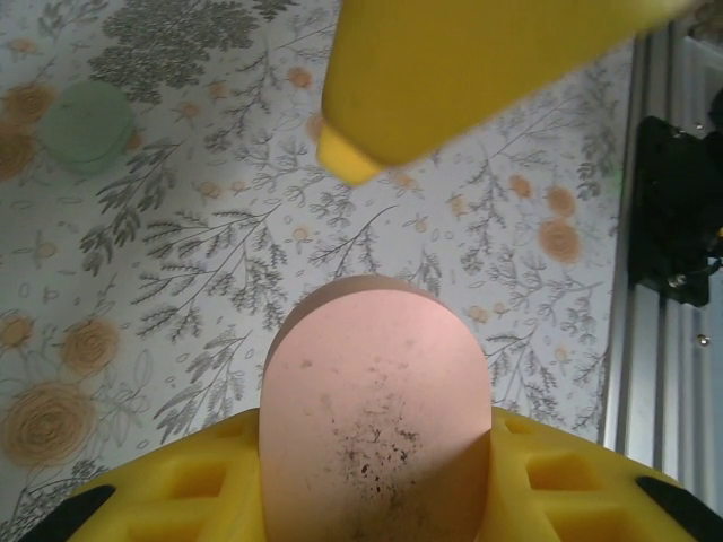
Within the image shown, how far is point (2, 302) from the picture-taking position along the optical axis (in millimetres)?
236

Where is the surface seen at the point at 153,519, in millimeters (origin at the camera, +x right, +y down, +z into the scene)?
(-27, 32, 56)

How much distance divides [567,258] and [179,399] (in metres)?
0.298

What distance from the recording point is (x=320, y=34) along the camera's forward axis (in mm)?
381

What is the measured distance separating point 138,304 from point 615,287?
34.7 centimetres

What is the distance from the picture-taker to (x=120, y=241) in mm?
266

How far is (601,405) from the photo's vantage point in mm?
305

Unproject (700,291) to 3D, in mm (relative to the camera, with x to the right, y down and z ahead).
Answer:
(282, 17, 365)

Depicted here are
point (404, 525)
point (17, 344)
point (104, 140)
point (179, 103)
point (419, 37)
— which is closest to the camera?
point (419, 37)

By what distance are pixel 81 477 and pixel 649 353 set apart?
0.379 m

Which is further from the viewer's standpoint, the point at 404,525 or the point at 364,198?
the point at 364,198

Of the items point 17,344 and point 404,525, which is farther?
point 17,344

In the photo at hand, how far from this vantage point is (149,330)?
25.0 cm

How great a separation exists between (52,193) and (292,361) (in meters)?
0.274

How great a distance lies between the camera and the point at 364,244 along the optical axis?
30.8 cm

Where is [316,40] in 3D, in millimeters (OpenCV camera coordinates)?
(-42, -200, 377)

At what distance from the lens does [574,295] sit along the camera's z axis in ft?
1.109

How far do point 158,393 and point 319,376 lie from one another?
0.205m

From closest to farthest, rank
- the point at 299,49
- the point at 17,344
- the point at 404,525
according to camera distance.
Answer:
the point at 404,525 → the point at 17,344 → the point at 299,49

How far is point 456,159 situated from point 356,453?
12.84 inches

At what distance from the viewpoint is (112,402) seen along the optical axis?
0.231 metres

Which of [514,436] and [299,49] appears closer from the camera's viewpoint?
[514,436]

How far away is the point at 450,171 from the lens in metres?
0.356
